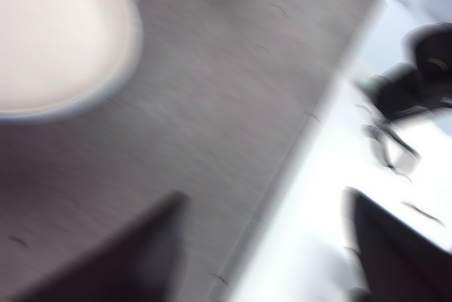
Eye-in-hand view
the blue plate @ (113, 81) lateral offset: 12.5 centimetres left.
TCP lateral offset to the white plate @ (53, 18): 19.2 centimetres left.
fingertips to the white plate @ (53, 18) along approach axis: 24.2 centimetres.
